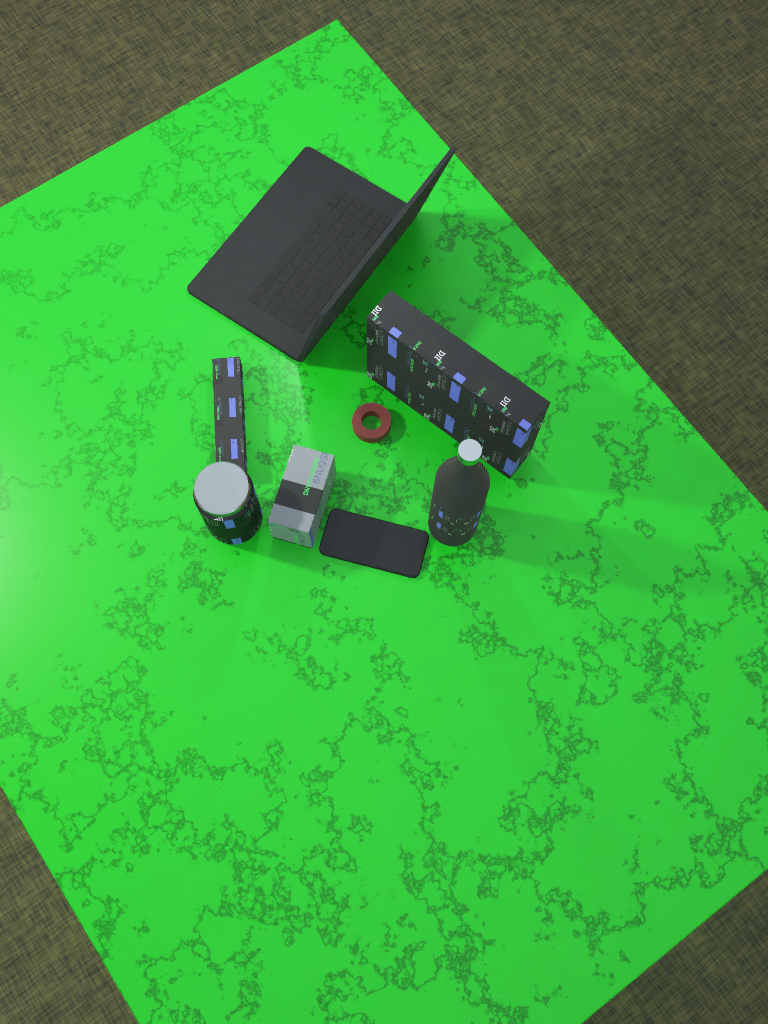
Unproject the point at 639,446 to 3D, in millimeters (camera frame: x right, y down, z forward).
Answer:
(404, -104, 1626)

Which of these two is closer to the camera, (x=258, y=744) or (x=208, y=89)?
(x=258, y=744)

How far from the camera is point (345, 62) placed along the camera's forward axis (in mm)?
1856

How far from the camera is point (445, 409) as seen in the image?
1554 millimetres

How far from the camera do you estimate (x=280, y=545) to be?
1.57 metres

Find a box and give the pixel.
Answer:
(229, 411)

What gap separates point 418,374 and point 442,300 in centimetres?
24.4

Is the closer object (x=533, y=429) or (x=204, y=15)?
(x=533, y=429)

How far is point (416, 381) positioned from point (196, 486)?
0.36 m

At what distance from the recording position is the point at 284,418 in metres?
1.64

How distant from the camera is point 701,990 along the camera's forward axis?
6.938ft

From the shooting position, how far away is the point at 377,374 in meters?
1.62

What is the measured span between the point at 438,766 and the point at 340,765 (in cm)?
14.0

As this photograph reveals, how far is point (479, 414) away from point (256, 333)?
1.376 feet

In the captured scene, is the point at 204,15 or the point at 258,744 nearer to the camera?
the point at 258,744

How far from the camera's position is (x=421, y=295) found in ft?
5.60

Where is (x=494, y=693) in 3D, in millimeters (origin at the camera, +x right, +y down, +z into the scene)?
(161, 265, 1501)

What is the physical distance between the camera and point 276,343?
1.66 metres
